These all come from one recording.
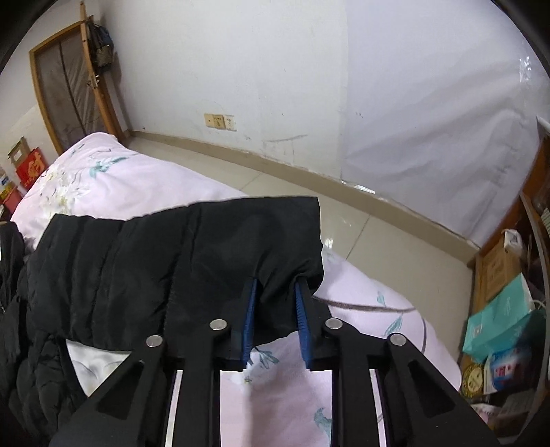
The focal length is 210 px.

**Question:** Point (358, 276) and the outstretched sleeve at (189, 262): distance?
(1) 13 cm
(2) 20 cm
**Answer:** 1

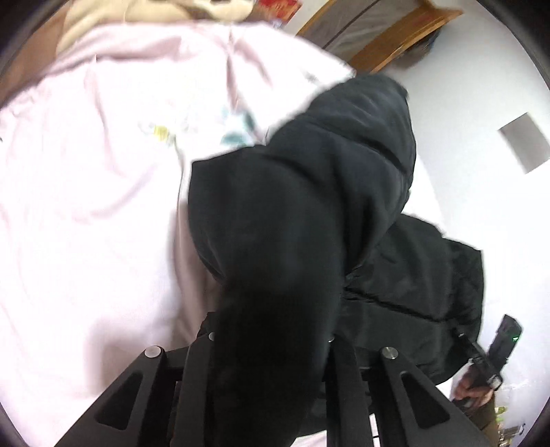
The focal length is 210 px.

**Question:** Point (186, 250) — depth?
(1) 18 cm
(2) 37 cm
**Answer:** 1

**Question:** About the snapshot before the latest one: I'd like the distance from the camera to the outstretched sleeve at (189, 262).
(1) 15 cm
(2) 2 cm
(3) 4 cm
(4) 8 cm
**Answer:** 1

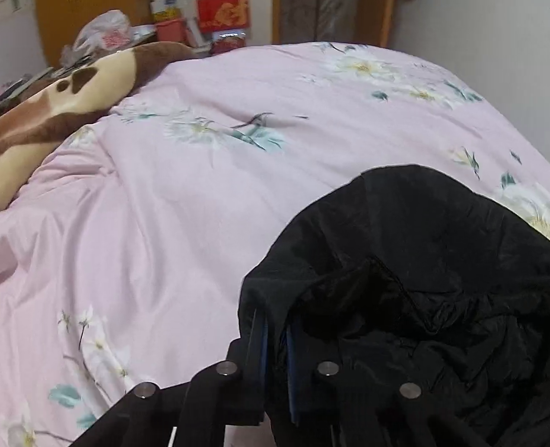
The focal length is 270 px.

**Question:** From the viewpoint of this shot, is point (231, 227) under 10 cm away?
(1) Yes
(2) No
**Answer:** 2

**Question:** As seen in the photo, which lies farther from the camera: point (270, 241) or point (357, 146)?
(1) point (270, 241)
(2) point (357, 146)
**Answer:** 2

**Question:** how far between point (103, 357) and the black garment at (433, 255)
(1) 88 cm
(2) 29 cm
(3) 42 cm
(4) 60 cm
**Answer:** 2

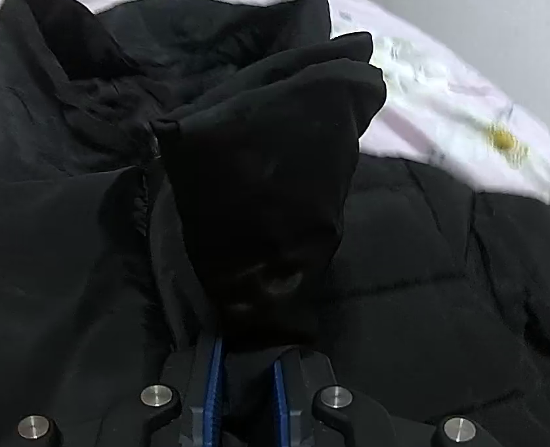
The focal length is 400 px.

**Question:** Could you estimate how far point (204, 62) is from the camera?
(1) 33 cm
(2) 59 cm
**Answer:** 1

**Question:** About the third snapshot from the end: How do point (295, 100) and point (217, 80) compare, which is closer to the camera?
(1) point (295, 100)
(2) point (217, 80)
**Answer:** 2

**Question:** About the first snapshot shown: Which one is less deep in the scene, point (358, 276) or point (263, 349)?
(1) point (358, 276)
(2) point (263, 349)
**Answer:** 2

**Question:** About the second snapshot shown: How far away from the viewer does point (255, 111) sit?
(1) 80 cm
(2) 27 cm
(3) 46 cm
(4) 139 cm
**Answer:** 2

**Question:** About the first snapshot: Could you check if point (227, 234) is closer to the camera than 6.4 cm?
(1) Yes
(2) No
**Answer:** 2

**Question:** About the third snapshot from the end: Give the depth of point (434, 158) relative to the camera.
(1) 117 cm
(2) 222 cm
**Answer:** 1

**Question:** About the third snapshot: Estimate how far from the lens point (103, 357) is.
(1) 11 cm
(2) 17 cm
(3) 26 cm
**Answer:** 2

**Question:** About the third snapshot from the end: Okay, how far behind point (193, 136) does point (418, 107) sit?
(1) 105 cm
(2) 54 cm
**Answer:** 1

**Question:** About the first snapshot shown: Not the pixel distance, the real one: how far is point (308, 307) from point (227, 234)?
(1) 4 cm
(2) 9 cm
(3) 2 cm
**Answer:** 2

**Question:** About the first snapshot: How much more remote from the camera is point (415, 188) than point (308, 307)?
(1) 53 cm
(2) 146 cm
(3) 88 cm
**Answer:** 1

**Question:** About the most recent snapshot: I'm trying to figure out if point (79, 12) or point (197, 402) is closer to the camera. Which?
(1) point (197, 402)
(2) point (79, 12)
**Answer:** 1

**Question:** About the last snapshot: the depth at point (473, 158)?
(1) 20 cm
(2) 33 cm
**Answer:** 2

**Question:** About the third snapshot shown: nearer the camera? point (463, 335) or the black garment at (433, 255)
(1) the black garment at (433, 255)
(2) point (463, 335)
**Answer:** 2

